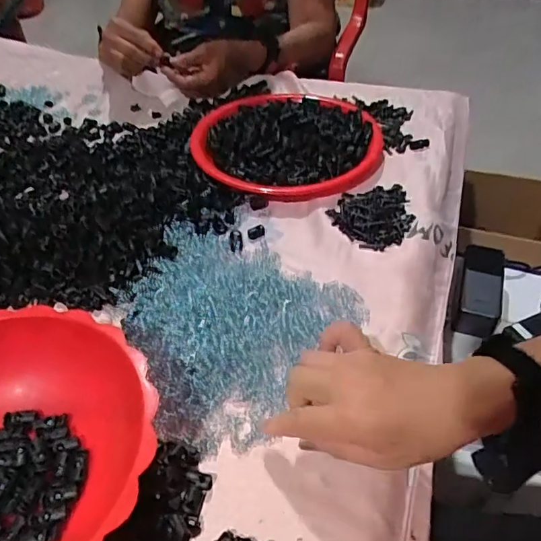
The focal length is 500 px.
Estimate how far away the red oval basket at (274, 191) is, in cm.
70.4
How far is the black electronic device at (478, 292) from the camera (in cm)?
70.4
